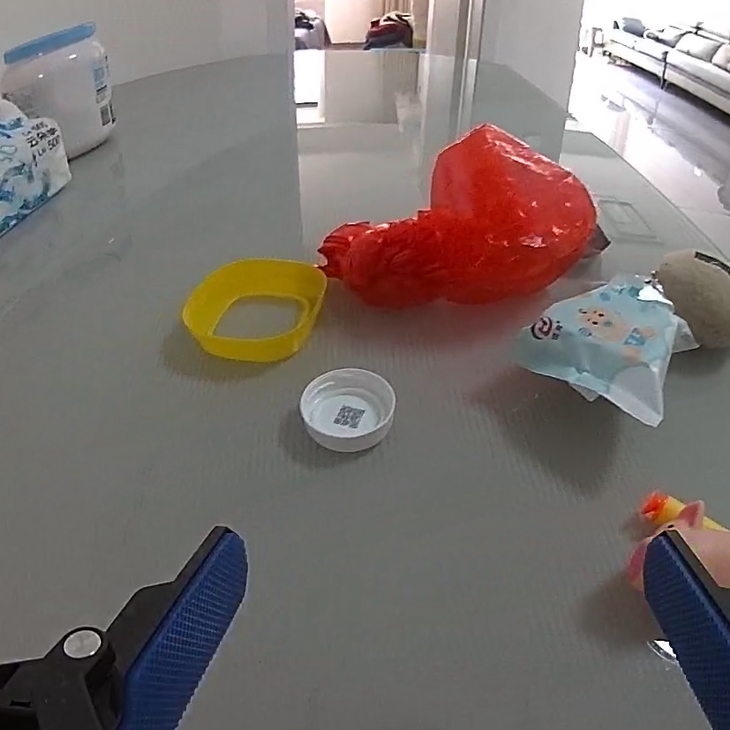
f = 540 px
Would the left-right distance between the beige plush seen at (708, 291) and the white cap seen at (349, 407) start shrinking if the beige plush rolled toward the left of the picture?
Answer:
Yes.
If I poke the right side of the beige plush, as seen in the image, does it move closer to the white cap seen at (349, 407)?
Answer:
Yes.
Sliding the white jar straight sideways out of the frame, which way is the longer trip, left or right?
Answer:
Right.
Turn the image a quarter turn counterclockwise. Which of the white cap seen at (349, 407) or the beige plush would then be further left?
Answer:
The beige plush.
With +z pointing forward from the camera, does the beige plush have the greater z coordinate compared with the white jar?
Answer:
No.
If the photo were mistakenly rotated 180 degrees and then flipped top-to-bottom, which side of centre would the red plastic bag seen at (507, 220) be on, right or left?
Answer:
Left.
